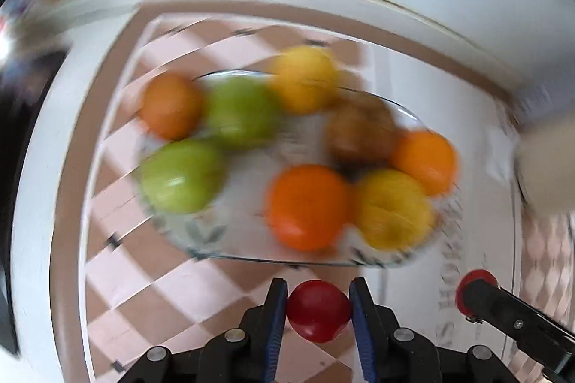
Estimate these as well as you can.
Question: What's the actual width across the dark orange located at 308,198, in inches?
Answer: Just about 2.3 in.

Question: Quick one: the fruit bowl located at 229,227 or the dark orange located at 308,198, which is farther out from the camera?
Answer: That would be the fruit bowl.

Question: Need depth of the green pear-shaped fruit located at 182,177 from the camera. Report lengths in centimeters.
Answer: 15.1 cm, roughly.

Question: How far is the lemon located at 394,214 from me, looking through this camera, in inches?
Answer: 6.8 in or so.

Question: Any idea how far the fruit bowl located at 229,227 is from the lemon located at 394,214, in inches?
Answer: The distance is about 4.9 in.

